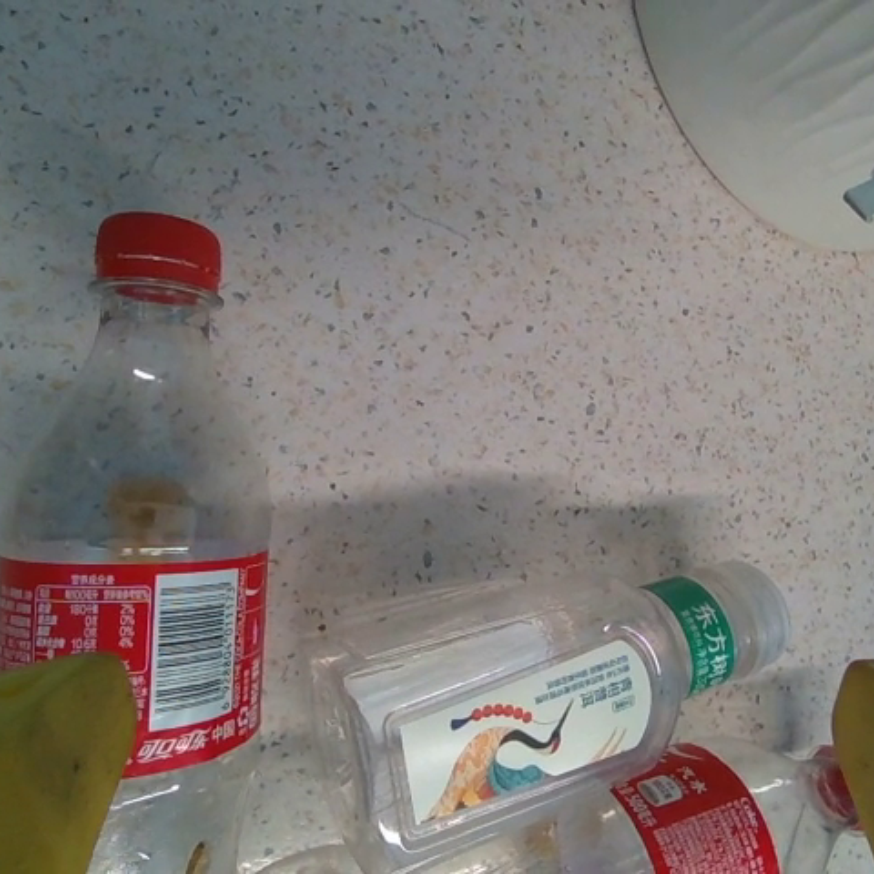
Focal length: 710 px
If I slice the image with a vertical cut through the gripper, which piece, left or right, would contain the smaller red-capped bottle seen at x=133, y=527?
(1) left (2) right
1
If a wiper moved rightward across the whole photo, which would it pass later, the white-labelled bottle seen at x=477, y=709 or the smaller red-capped bottle seen at x=133, y=527?
(1) the white-labelled bottle (2) the smaller red-capped bottle
1
